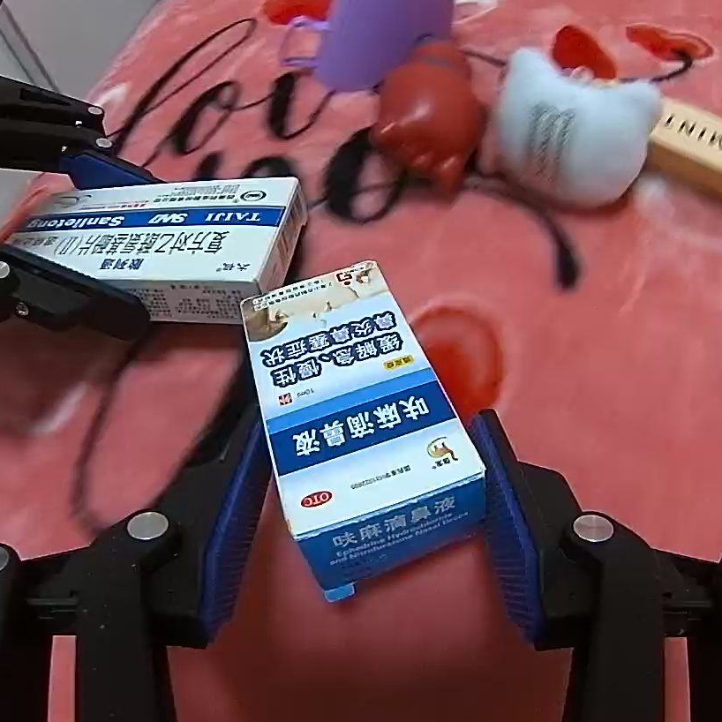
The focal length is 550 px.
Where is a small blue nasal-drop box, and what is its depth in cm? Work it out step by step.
Location: (365, 423)
Opposite edges: (271, 463), (437, 378)
Size in pixels = √((437 − 271)² + (463 − 378)²) = 186 px
Real size ≈ 3.6 cm
Distance from the camera = focal length × real size ÷ size in pixels = 550 × 3.6 ÷ 186 = 10.6 cm
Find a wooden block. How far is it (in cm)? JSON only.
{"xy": [710, 154], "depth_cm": 14.9}
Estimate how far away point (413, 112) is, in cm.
18.4
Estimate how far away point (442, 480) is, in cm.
9.2
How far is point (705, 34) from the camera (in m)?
0.225
